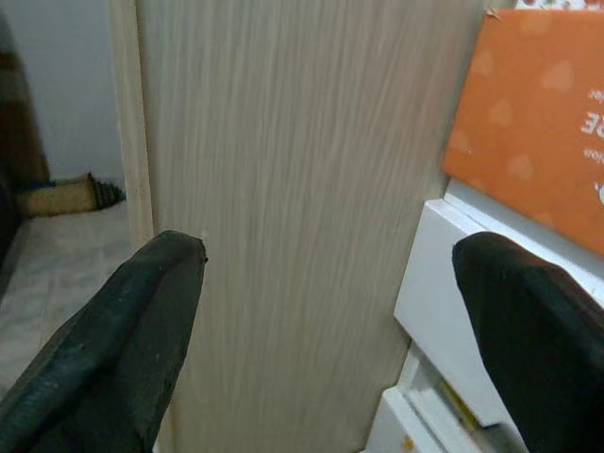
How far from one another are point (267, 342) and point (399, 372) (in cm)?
20.9

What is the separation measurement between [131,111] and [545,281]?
0.809 feet

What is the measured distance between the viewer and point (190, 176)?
0.28m

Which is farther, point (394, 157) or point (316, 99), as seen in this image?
point (394, 157)

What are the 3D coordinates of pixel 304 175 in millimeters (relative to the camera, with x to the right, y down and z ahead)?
(2, -40, 314)

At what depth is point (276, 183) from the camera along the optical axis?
1.012 feet

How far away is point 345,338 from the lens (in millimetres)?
438

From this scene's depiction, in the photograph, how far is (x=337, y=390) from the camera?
476 millimetres

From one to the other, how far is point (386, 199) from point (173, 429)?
317mm

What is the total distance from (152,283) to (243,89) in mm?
222

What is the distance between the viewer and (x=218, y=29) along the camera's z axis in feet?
0.79

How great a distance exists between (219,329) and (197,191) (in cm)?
14.4

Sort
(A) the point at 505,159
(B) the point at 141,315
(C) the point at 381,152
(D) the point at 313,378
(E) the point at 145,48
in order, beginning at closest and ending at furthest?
1. (B) the point at 141,315
2. (E) the point at 145,48
3. (A) the point at 505,159
4. (C) the point at 381,152
5. (D) the point at 313,378

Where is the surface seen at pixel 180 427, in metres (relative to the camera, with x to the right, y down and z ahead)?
(-0.125, 0.211, 0.397)

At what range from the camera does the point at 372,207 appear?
0.36 m

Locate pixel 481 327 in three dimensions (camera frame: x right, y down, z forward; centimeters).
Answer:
(4.2, 2.4, 8.9)

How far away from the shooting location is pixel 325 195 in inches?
13.08

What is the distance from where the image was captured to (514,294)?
0.241 feet

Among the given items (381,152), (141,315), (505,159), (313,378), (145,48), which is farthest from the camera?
(313,378)

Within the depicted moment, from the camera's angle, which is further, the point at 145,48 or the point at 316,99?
the point at 316,99

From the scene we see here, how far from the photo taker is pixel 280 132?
0.950 ft

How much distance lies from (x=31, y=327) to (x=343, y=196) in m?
1.15

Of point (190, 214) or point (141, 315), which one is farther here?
point (190, 214)
